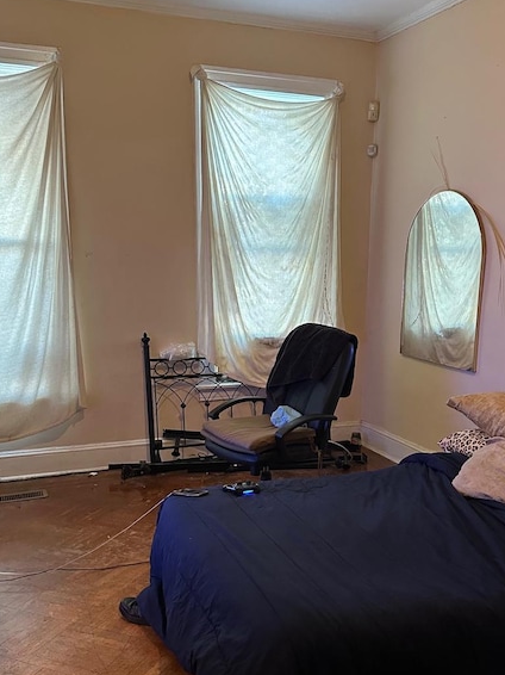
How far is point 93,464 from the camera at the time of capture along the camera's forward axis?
4.44 m

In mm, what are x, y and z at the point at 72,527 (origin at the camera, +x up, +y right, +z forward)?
(-970, -919, 3529)

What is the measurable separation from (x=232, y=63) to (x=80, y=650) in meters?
3.49

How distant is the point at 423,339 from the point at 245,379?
1.16 m

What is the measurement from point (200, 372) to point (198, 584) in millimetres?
2556

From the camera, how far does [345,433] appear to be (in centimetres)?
502

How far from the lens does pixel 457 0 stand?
3942 mm

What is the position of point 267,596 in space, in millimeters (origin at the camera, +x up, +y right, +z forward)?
(-705, 40, 1845)

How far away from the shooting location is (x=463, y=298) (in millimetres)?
3922

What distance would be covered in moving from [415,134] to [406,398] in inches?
65.0

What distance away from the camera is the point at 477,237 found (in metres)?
3.83

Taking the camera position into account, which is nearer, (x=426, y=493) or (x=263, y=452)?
(x=426, y=493)

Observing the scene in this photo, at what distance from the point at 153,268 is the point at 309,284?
3.37 ft

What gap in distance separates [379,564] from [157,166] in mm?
3044

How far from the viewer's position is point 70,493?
13.2 feet

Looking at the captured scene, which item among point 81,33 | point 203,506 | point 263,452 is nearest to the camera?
point 203,506

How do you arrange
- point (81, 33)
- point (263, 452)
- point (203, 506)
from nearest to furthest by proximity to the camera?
point (203, 506) → point (263, 452) → point (81, 33)

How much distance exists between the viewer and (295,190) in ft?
15.1

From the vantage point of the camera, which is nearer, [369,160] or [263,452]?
[263,452]

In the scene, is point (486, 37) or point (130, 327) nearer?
point (486, 37)

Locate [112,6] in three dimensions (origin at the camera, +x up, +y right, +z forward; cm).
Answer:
(186, -79, 421)

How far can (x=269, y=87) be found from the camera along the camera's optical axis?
4.54 meters

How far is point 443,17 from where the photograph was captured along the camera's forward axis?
410 centimetres
